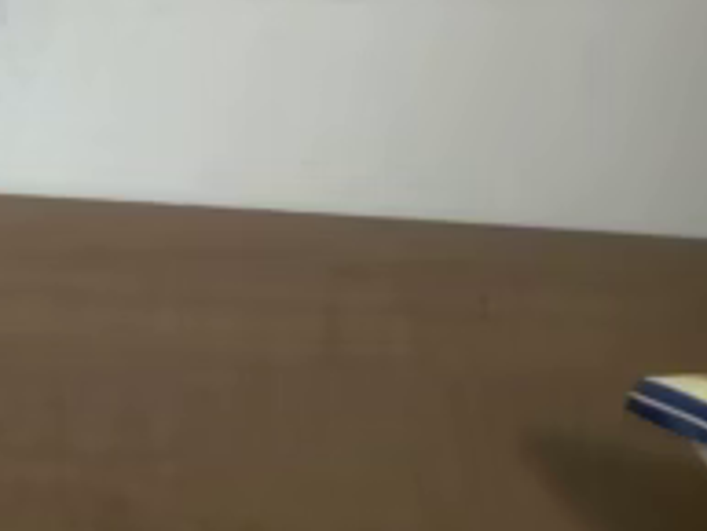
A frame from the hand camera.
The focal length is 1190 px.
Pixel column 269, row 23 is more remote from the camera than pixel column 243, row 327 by 86 millimetres.
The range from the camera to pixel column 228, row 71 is 610 millimetres.
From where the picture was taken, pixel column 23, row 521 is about 376 millimetres away.
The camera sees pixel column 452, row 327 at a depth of 542 millimetres.
